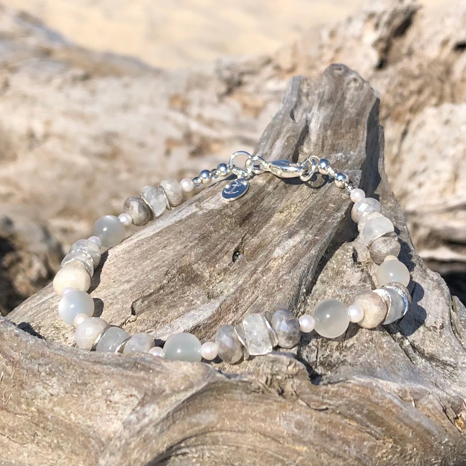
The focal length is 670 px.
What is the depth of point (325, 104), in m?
0.174
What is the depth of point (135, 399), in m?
0.111
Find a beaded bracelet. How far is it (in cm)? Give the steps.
Pixel: (252, 324)
Endpoints: (53, 285), (400, 262)
Apparent size = √((400 − 53)² + (285 − 262)²) = 348 px
Physical size ≈ 6.9 cm
Depth = focal length × physical size / apparent size = 670 × 6.9 / 348 = 13.3 cm
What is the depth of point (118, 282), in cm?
13.8
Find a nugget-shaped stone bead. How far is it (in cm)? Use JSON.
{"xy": [229, 344], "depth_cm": 12.1}
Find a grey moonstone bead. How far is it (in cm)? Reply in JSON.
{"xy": [286, 328], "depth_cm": 12.2}
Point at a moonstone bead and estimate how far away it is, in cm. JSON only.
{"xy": [371, 308], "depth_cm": 12.8}
